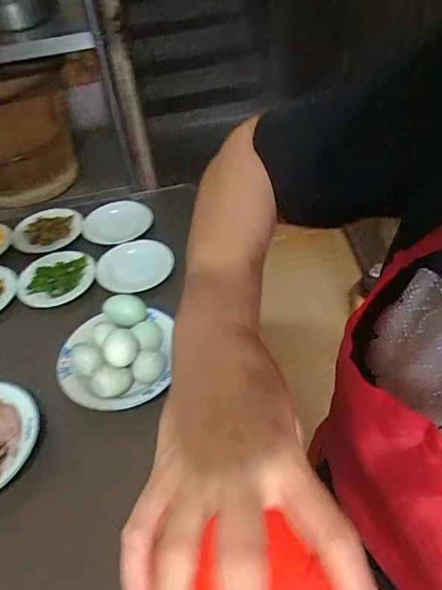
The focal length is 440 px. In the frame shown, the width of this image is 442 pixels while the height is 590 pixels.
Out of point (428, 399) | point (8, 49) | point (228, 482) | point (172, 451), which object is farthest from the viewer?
point (8, 49)

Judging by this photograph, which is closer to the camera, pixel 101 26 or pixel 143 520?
pixel 143 520

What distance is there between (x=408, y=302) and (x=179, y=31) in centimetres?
213.9

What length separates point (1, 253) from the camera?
0.76 metres

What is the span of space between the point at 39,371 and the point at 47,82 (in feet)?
2.70

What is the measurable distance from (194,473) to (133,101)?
5.415 ft

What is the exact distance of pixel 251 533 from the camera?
170mm

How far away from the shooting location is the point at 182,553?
173 millimetres

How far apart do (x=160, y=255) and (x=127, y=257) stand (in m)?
0.06

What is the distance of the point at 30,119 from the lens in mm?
1253

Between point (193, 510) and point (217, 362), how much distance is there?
78mm

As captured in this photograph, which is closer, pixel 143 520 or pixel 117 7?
pixel 143 520

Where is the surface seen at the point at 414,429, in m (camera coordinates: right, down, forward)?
(0.096, 0.066, 0.220)

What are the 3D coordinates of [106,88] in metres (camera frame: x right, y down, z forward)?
(-0.365, -0.658, 1.415)

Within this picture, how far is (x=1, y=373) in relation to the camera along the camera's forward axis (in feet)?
2.29

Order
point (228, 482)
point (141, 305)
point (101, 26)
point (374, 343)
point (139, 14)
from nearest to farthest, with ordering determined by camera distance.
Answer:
point (228, 482) → point (374, 343) → point (141, 305) → point (101, 26) → point (139, 14)

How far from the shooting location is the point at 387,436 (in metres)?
0.24

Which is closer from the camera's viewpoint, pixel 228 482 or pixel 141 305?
pixel 228 482

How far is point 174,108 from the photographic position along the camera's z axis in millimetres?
2471

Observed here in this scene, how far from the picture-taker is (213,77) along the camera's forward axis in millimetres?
2487

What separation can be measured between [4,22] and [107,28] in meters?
0.25

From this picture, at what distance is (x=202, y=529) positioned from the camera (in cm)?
17.8

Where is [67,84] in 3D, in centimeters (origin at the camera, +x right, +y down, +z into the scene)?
(-42.5, -58.2, 122.8)
